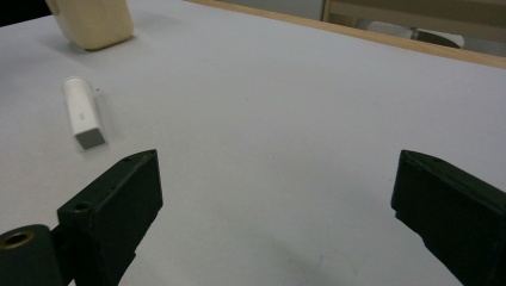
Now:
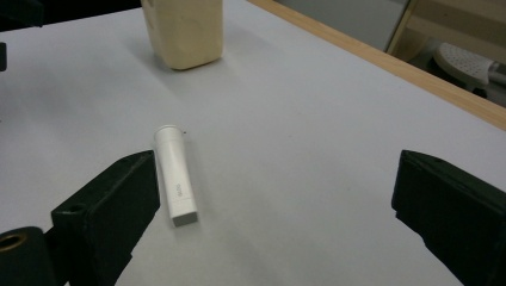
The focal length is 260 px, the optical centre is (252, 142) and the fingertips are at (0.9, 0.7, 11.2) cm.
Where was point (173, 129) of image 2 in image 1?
[79, 79]
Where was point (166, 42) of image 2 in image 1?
[73, 23]
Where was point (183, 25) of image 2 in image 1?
[87, 6]
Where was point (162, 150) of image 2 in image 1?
[69, 95]
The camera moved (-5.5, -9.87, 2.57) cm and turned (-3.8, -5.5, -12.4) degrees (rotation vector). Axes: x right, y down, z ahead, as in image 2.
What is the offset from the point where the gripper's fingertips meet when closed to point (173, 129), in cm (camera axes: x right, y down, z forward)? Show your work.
Same point in image 1: (79, 79)
Lens distortion: small
Without the rotation = (79, 79) rotated by (3.8, 5.5, 12.4) degrees = (128, 32)
Parallax in y = 32 - 129 = -97 px
Pixels from centre = 32 - 142 = -110 px
Depth = (focal length · move down - pixels from centre · move ahead) / parallax = (260 · (-9.87) - (-110) · 2.57) / (-97) = (-2566.2 - (-282.7)) / (-97) = -2283.5 / (-97) = 23.5 cm
Right of the camera = (x - centre x) · depth / focal length = (173 - 252) · 23.5 / 260 = -7.1 cm
Down from the camera = (y - centre y) · depth / focal length = (129 - 142) · 23.5 / 260 = -1.2 cm
From the fingertips = (right, down, depth) - fingertips = (-7.1, -1.2, 23.5) - (0.9, 0.7, 11.2) = (-8.0, -1.9, 12.3) cm
Would closing now pinch that exact spot? no
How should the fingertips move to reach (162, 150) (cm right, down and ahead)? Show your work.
Same point in image 1: (69, 95)
Lens distortion: small
Without the rotation = (69, 95) rotated by (3.8, 5.5, 12.4) degrees = (116, 46)
Parallax in y = 46 - 150 = -104 px
Pixels from centre = 46 - 142 = -96 px
Depth = (focal length · move down - pixels from centre · move ahead) / parallax = (260 · (-9.87) - (-96) · 2.57) / (-104) = (-2566.2 - (-246.72)) / (-104) = -2319.48 / (-104) = 22.3 cm
Right of the camera = (x - centre x) · depth / focal length = (162 - 252) · 22.3 / 260 = -7.7 cm
Down from the camera = (y - centre y) · depth / focal length = (150 - 142) · 22.3 / 260 = 0.7 cm
From the fingertips = (right, down, depth) - fingertips = (-7.7, 0.7, 22.3) - (0.9, 0.7, 11.2) = (-8.6, 0.0, 11.1) cm
Would closing now pinch that exact spot? no
